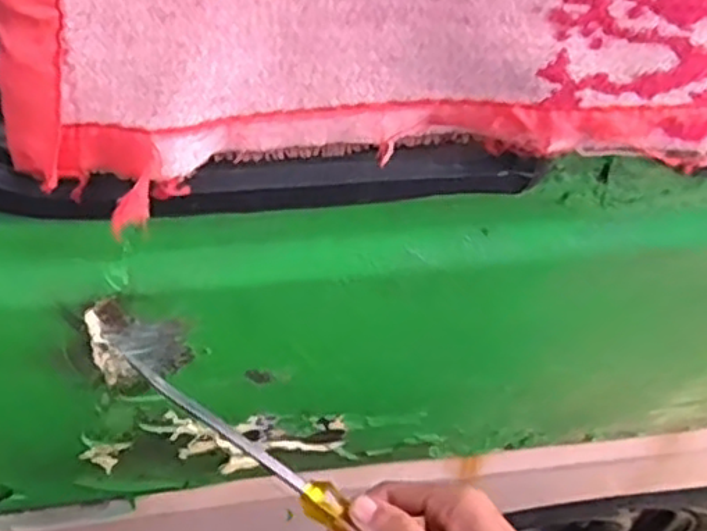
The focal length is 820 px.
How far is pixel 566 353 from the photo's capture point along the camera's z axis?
0.59 metres

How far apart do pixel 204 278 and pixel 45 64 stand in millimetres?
156

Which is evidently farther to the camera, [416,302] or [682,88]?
[416,302]

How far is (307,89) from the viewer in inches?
13.39

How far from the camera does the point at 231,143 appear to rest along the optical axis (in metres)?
0.35

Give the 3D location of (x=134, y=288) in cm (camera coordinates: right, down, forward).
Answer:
(-11.4, 1.1, 41.6)

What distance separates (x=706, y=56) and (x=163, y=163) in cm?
23.4

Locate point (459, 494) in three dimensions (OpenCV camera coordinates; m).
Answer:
(0.053, 0.117, 0.443)

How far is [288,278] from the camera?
17.13 inches

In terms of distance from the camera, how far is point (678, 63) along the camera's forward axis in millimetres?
352

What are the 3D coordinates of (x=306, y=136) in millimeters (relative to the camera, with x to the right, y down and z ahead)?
(-22, -58, 360)

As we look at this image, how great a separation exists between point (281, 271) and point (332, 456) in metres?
0.26

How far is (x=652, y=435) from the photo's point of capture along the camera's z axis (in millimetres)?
754

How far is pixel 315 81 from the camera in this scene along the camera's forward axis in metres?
0.34

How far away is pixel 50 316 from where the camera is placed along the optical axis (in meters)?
0.41

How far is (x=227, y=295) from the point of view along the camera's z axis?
0.44 meters

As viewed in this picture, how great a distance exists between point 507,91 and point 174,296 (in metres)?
0.20

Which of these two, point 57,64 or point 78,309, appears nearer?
point 57,64

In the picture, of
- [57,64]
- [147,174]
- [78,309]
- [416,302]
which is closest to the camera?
[57,64]

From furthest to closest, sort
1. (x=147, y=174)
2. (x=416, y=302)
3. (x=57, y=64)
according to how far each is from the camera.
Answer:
1. (x=416, y=302)
2. (x=147, y=174)
3. (x=57, y=64)

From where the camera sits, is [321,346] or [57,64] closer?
[57,64]

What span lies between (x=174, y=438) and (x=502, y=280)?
242mm

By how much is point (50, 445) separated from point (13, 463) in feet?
0.14
